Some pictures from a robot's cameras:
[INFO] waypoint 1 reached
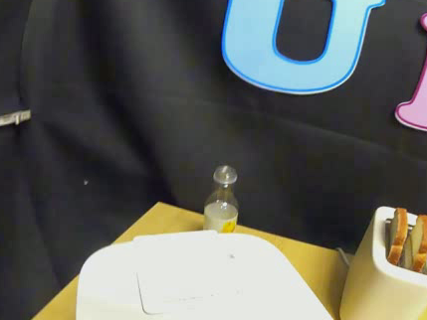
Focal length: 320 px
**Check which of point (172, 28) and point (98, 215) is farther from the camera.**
point (98, 215)

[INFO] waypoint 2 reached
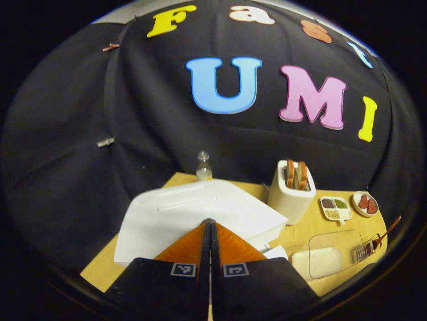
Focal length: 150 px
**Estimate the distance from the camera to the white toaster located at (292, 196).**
around 33.2 cm

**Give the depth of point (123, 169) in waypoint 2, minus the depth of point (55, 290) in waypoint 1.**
-16.0 cm

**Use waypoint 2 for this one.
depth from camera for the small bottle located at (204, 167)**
around 53.1 cm

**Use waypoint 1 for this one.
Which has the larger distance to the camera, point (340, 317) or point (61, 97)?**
point (61, 97)

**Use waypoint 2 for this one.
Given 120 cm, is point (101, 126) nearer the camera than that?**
yes

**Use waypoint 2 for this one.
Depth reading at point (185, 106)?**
around 58.3 cm

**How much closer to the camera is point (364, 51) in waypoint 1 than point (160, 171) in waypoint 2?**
21.9 cm

